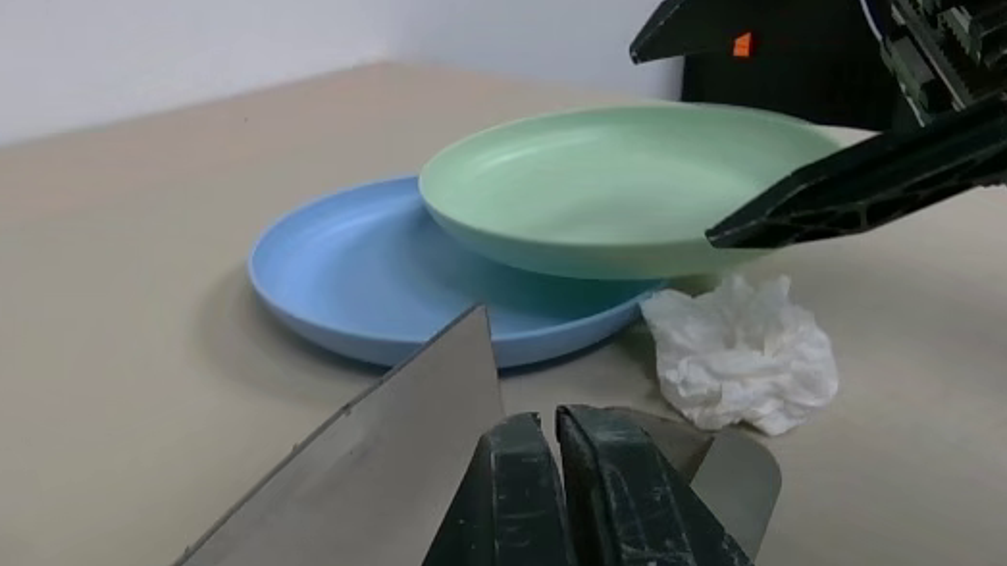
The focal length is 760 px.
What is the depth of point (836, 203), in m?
0.201
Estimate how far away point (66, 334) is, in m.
0.316
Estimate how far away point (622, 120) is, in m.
0.409
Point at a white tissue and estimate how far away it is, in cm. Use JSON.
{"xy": [742, 357], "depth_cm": 23.3}
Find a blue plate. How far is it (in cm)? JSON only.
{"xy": [357, 270], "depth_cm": 34.4}
